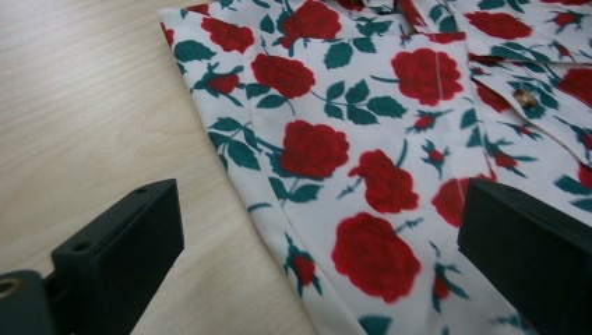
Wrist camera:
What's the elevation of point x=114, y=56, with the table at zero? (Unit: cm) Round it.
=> 0cm.
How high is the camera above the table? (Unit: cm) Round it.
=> 12cm.
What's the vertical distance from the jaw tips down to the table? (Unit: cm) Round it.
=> 2cm.
